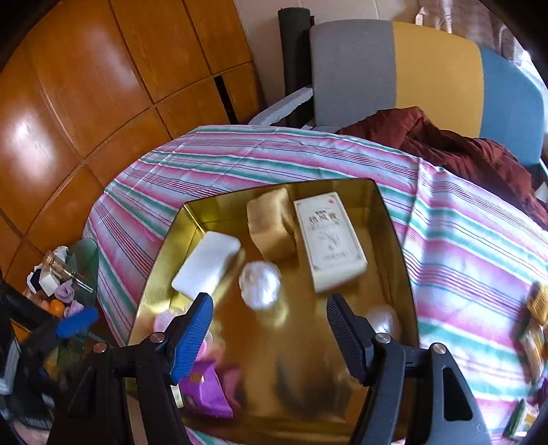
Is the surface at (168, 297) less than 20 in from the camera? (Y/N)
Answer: Y
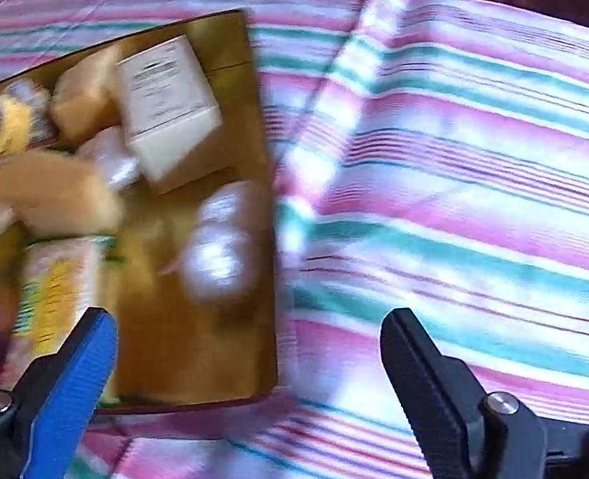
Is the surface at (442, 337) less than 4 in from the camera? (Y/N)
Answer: N
